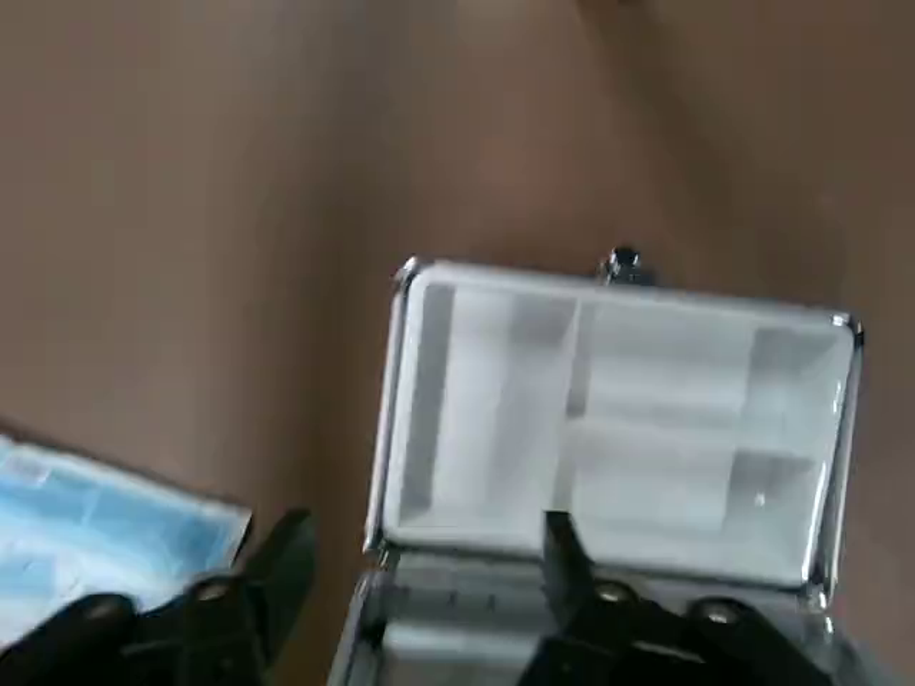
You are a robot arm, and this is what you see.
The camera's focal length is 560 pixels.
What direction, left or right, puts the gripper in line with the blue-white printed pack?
Hmm, left.
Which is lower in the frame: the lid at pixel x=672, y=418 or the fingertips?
The fingertips are lower in the frame.
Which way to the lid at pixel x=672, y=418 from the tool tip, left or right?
Right, no doubt.
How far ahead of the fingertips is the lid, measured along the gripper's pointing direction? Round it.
14 cm more.
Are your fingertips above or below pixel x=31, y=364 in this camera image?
The fingertips appear below pixel x=31, y=364 in the camera image.
